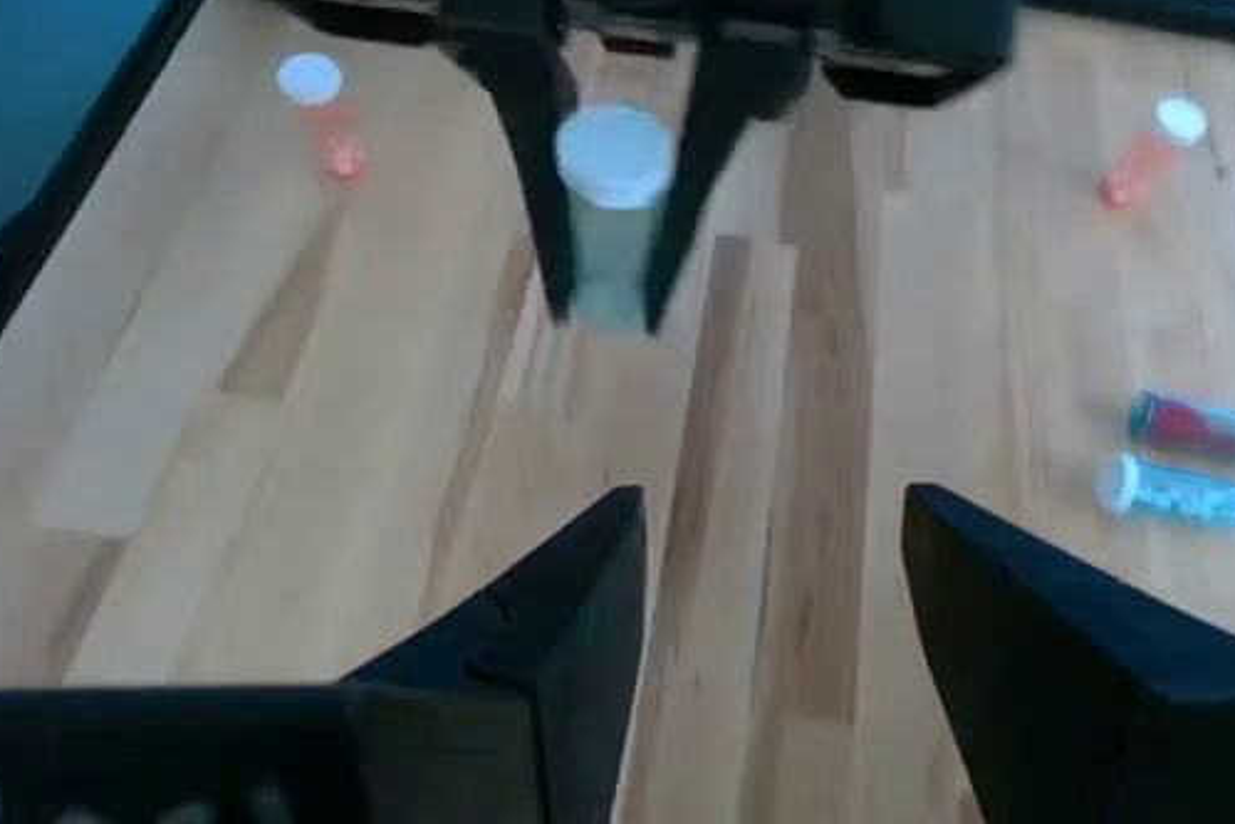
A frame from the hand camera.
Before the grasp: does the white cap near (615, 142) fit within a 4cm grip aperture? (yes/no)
Yes.
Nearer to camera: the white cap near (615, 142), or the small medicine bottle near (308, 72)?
white cap
